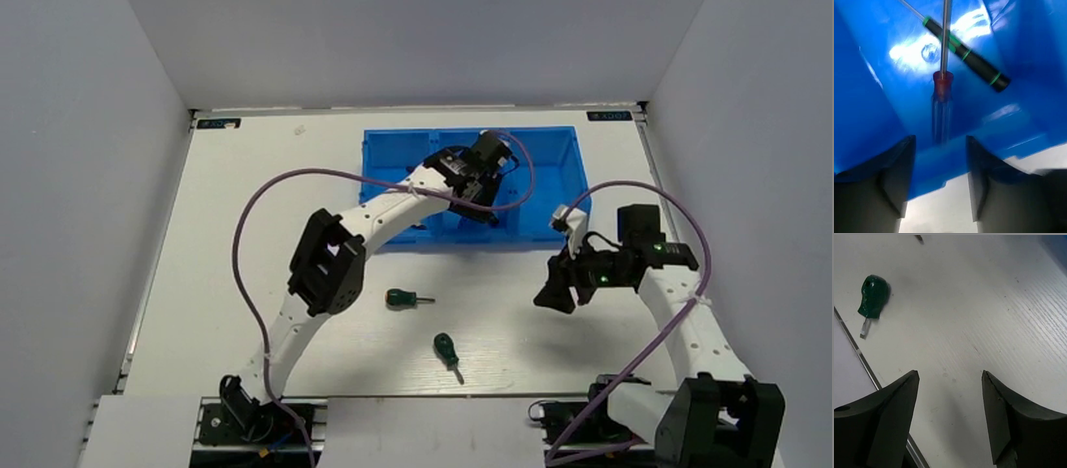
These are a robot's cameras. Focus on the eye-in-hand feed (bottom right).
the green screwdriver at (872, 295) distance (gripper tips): 18.8 cm
